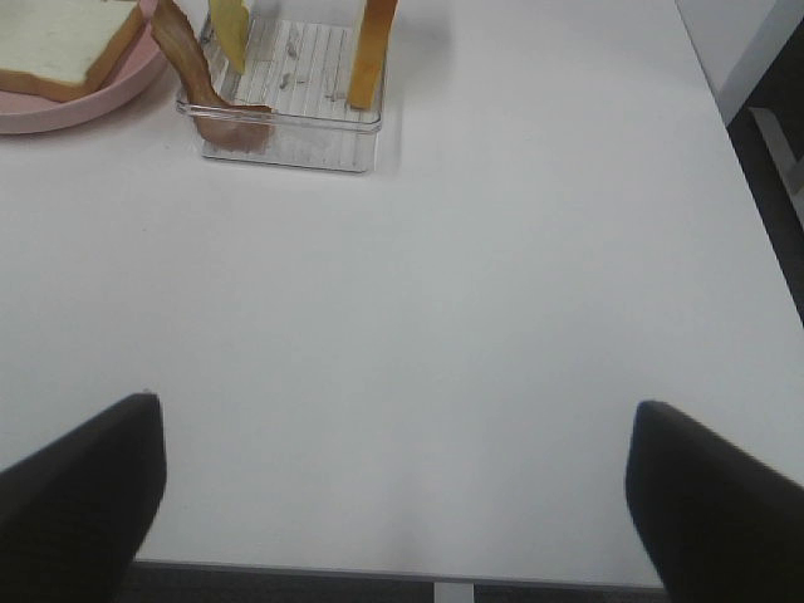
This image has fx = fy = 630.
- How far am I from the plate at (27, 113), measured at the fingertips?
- Around 402 mm.
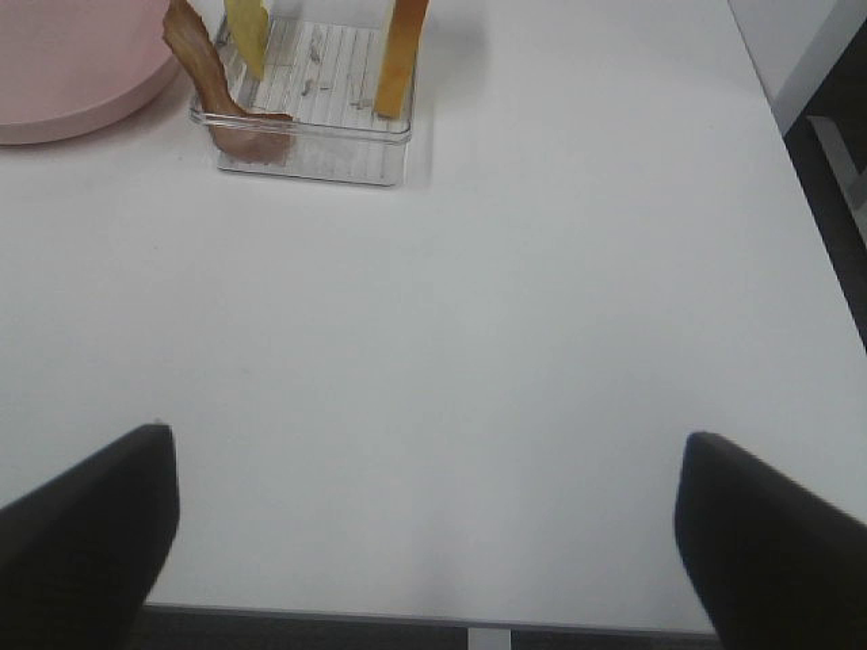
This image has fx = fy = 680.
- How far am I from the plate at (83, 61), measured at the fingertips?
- Around 444 mm.
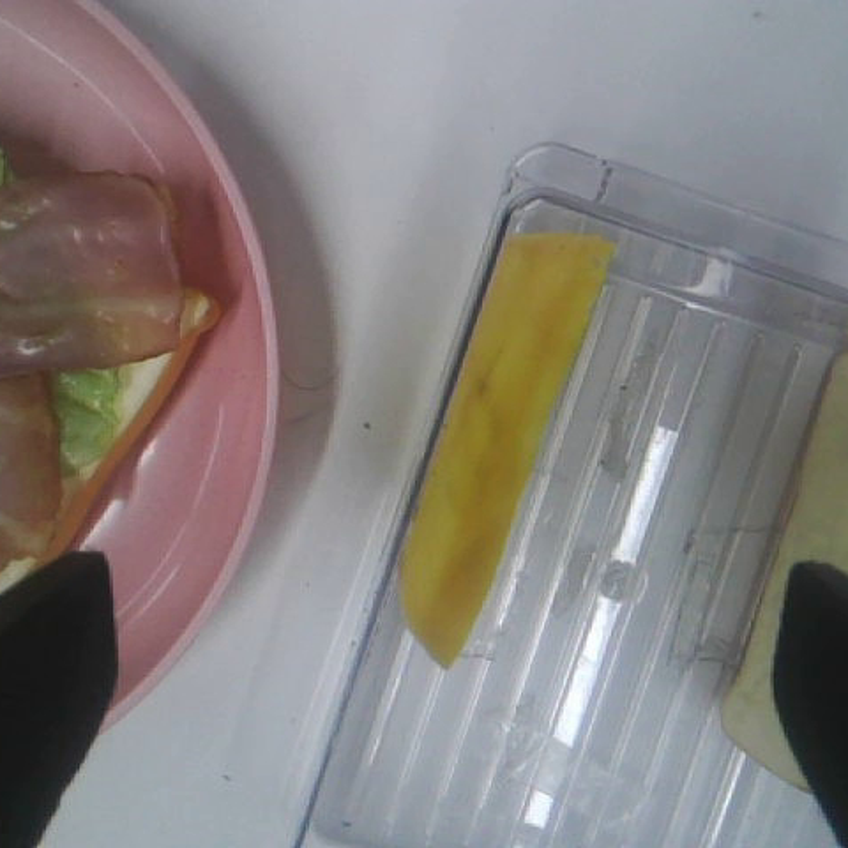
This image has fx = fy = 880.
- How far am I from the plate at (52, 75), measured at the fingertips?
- Around 175 mm.
